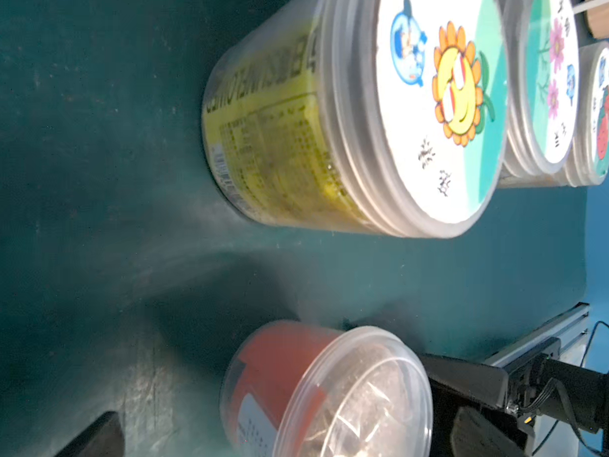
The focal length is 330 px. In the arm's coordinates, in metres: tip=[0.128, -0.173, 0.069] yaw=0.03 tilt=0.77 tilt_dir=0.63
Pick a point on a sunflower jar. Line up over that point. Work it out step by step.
Sunflower jar: at (355, 119)
Spot straight below the gripper: (204, 344)
Gap right in the picture ≈ 0.000 m
Gap up in the picture ≈ 0.073 m
Picture right, in the arm's axes = (cos(yaw), sin(yaw)) = (cos(0.03), sin(0.03)) = (1.000, 0.030)
Picture up, in the arm's axes = (-sin(yaw), cos(yaw)) = (-0.030, 1.000)
Move = gap right × picture right + gap up × picture up = 0.000 × (1.000, 0.030) + 0.073 × (-0.030, 1.000) = (-0.002, 0.073) m
Target = tip + move = (0.128, -0.173) + (-0.002, 0.073) = (0.126, -0.100) m
Distance to move = √((-0.002)² + 0.073²) = 0.073 m
Already lined up (within 0.02 m)? 0.073 ≥ 0.02, so no
